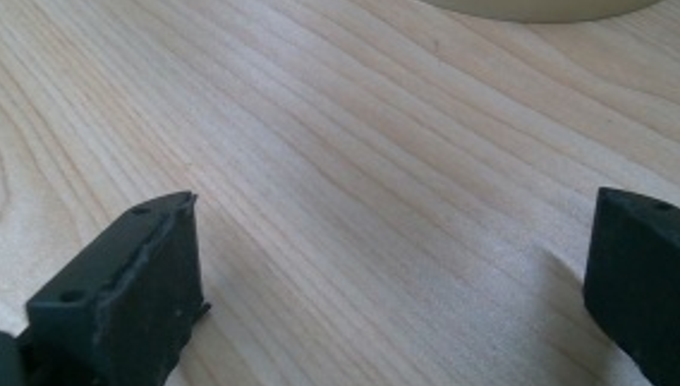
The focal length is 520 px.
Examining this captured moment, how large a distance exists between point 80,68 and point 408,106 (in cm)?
8.4

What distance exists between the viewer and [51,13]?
0.468 ft

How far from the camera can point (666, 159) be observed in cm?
11.7

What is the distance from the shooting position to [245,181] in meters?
0.12

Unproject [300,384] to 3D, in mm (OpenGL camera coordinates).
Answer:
(-7, -35, -96)

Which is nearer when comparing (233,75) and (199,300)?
(199,300)

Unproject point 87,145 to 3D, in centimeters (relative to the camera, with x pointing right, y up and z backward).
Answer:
(-5.9, 1.1, -12.2)

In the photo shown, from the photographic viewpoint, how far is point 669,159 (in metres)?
0.12

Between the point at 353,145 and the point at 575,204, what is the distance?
0.167 feet

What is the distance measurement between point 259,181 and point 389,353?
0.152 ft

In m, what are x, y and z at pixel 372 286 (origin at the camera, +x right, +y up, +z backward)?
(0.007, -0.019, -0.104)

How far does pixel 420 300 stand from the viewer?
0.10 metres

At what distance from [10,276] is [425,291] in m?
0.08

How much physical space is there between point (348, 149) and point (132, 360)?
70 mm

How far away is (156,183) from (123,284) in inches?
2.33

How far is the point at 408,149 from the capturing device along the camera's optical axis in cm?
12.0

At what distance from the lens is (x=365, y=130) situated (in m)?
0.12

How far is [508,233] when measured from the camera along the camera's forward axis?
109mm

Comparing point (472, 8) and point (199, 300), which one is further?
point (472, 8)

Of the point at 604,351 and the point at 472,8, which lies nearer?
the point at 604,351

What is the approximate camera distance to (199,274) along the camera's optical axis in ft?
0.32
